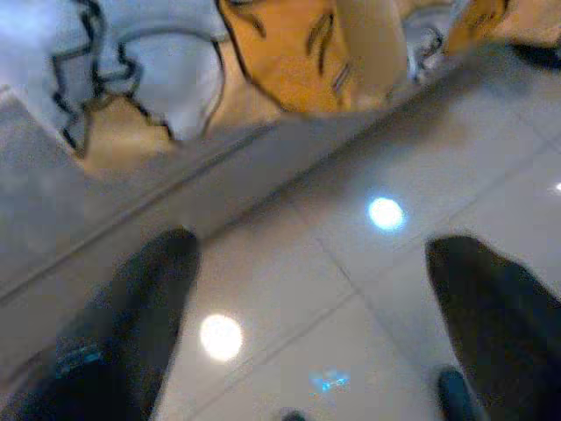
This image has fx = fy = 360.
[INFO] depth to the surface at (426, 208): 78.1 centimetres.
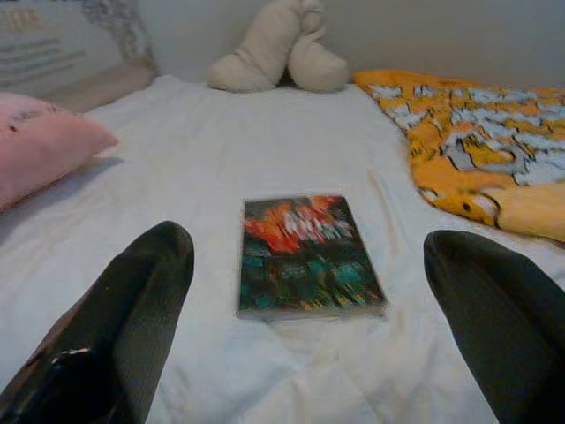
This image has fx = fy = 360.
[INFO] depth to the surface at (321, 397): 29.1 centimetres.
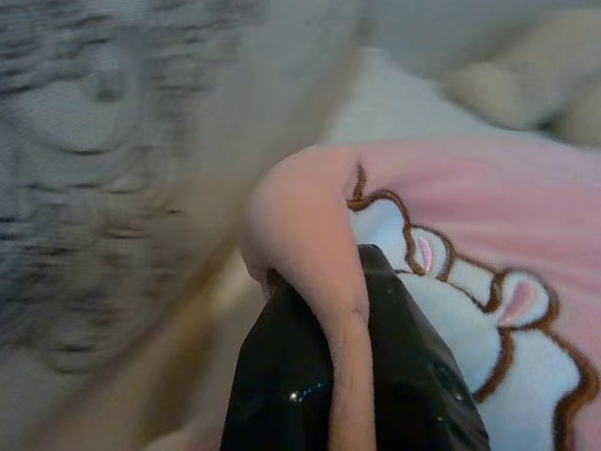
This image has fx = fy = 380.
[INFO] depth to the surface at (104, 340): 16.7 centimetres.
